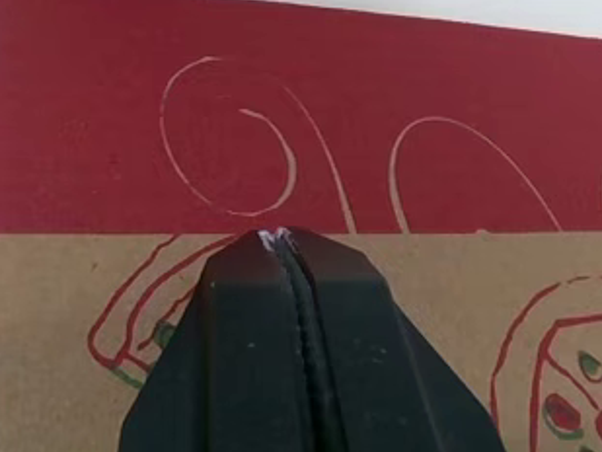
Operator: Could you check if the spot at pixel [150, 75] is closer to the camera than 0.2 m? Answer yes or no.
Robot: Yes
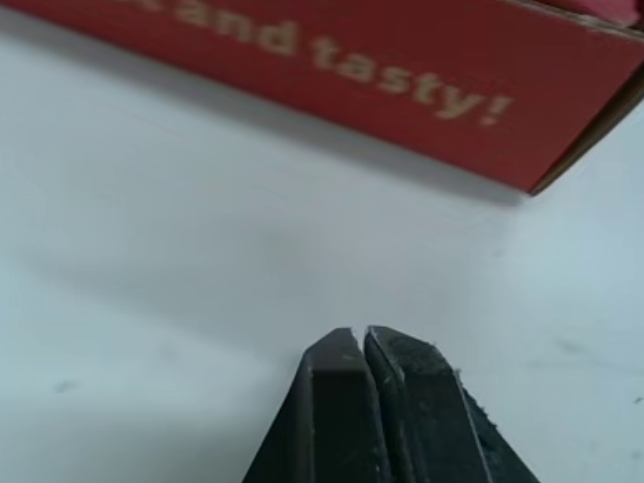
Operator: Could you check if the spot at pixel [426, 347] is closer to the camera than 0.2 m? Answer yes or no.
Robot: Yes
